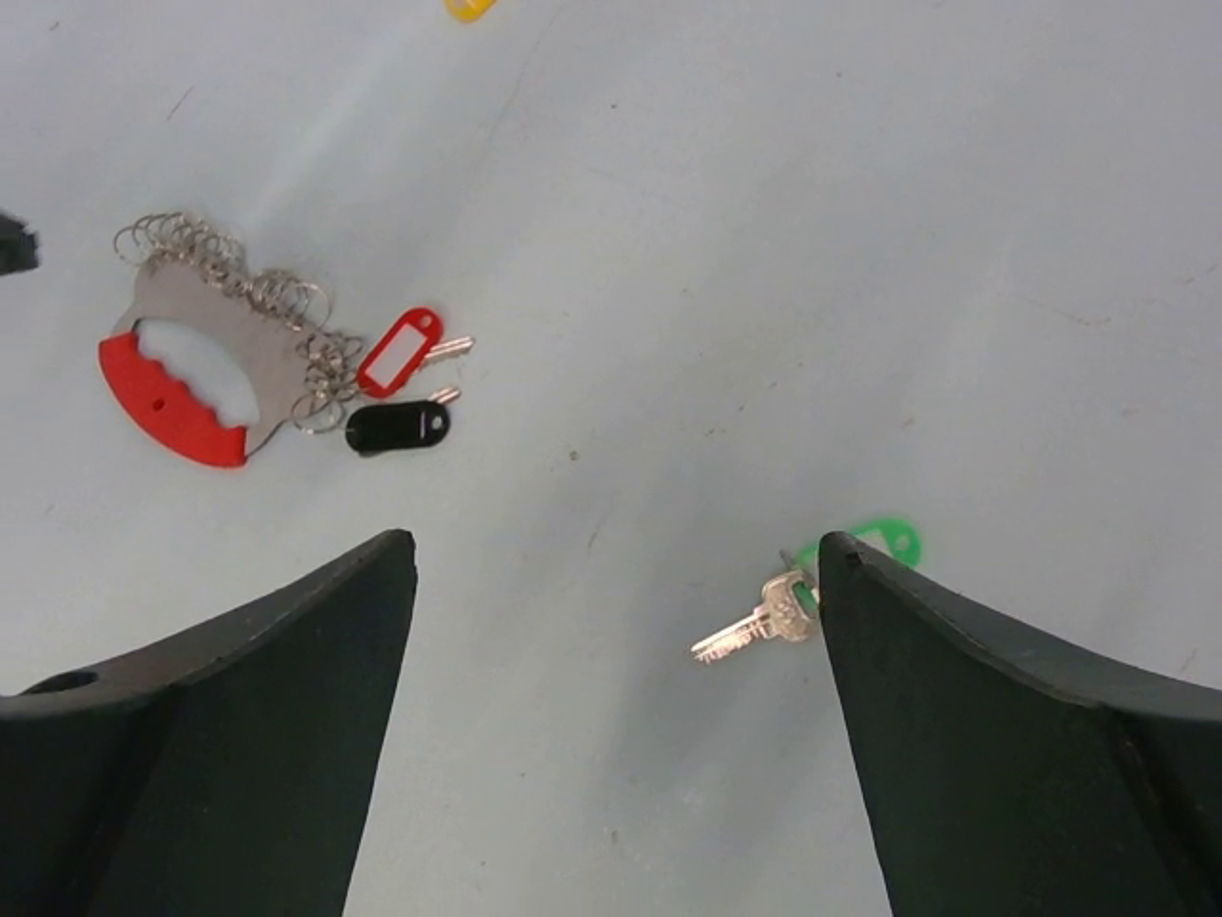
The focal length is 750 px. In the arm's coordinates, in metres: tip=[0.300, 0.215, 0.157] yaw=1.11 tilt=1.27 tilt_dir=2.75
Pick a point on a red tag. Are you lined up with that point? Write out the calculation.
Red tag: pixel (413, 335)
Spot straight below the gripper: (699, 644)
Gap right in the picture ≈ -0.124 m
Gap up in the picture ≈ 0.143 m
Picture right, in the arm's axes = (cos(yaw), sin(yaw)) = (cos(1.11), sin(1.11)) = (0.445, 0.896)
Picture up, in the arm's axes = (-sin(yaw), cos(yaw)) = (-0.896, 0.445)
Move = gap right * picture right + gap up * picture up = -0.124 * (0.445, 0.896) + 0.143 * (-0.896, 0.445) = (-0.183, -0.047) m
Goal = tip + move = (0.300, 0.215) + (-0.183, -0.047) = (0.117, 0.168) m
Distance to move = sqrt((-0.183)^2 + (-0.047)^2) = 0.189 m
Lined up (within 0.02 m)? 0.189 >= 0.02, so no
